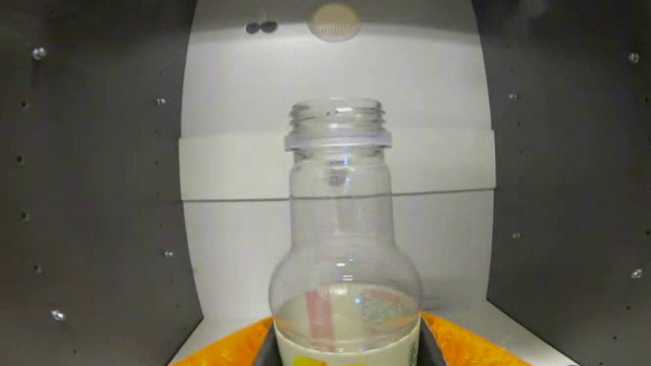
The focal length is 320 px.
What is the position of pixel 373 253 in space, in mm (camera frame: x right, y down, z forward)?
(16, 27, 103)

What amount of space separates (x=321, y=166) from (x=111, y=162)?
16.4 centimetres

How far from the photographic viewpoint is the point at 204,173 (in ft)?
0.97

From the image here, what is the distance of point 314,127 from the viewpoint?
0.10 meters

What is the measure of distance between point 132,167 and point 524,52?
34.4 cm

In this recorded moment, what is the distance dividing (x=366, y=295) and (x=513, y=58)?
0.28 m

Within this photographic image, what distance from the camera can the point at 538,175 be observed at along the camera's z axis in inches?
8.69

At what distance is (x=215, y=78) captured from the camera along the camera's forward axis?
29.4 centimetres

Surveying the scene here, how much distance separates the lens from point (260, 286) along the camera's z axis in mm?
305

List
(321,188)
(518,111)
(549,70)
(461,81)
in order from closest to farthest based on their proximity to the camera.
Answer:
(321,188), (549,70), (518,111), (461,81)

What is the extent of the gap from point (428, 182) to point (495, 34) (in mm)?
193

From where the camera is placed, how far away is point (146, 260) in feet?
0.70

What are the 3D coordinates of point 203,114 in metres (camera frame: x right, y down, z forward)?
(-0.125, -0.078, 0.295)

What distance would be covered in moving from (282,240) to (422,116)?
0.644ft

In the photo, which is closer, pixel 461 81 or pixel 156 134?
pixel 156 134

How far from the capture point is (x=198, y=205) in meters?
0.30

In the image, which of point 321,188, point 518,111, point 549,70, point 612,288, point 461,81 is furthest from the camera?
point 461,81

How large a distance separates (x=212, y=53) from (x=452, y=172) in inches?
11.34

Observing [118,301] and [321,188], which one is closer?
[321,188]

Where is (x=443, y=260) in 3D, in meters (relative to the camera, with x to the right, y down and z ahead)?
(0.122, 0.093, 0.302)

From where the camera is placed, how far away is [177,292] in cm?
25.8

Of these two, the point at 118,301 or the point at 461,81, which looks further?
the point at 461,81

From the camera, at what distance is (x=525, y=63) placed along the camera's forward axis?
217mm
